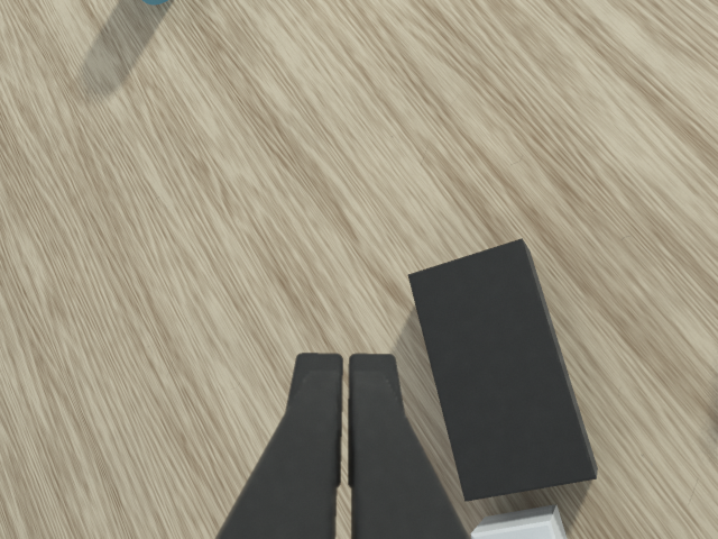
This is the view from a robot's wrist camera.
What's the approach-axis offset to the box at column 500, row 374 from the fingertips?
7.0 centimetres.
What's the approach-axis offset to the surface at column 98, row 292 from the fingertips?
18.2 centimetres.
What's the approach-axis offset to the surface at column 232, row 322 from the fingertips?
14.4 centimetres.
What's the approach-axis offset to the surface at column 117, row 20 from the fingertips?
25.2 centimetres.
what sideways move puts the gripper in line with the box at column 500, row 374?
5.1 centimetres to the right.
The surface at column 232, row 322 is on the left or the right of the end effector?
Left.
